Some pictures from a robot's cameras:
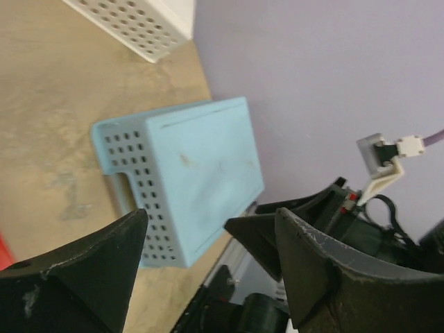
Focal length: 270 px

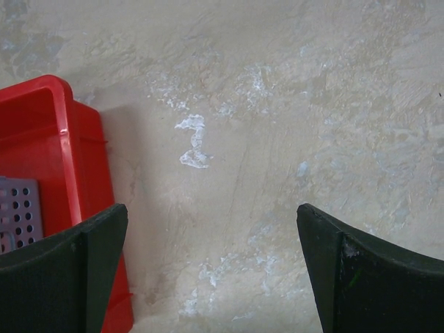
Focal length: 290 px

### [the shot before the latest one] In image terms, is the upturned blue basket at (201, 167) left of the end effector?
yes

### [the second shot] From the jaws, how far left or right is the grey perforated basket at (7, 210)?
21.8 centimetres left

